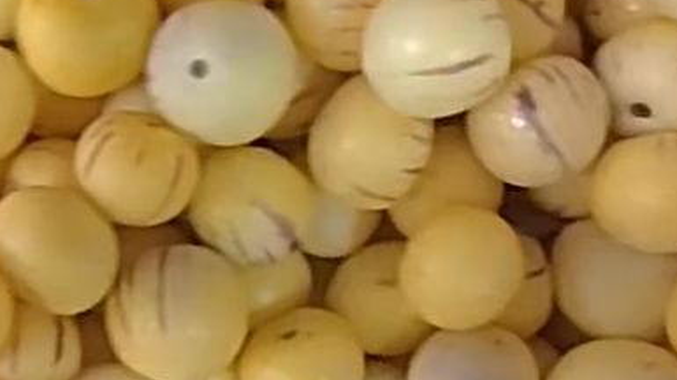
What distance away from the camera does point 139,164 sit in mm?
410

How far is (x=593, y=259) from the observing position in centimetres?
48.1

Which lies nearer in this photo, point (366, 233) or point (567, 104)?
point (567, 104)

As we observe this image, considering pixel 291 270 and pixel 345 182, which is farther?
pixel 291 270

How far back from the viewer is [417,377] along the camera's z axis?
0.464 metres

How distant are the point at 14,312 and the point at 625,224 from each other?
0.746 feet

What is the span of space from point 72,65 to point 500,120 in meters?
0.159

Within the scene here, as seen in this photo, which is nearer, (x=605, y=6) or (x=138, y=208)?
(x=138, y=208)

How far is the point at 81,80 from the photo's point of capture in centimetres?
42.8

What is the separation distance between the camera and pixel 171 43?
419 millimetres

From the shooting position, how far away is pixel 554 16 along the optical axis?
17.25 inches

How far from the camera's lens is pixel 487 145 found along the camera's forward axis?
17.69 inches

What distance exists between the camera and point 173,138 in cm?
41.7

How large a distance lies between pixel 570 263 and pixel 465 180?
5.8 centimetres

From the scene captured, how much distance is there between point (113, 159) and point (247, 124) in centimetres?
5.1

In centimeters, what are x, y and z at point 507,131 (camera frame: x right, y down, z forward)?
(6.2, -2.1, 43.8)

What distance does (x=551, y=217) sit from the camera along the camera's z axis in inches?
19.55

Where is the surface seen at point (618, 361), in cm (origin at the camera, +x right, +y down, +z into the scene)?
(10.3, 6.4, 44.2)

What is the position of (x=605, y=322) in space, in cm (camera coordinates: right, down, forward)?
(10.8, 5.4, 48.2)

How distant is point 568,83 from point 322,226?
109 millimetres

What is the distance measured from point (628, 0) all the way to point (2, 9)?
0.800ft
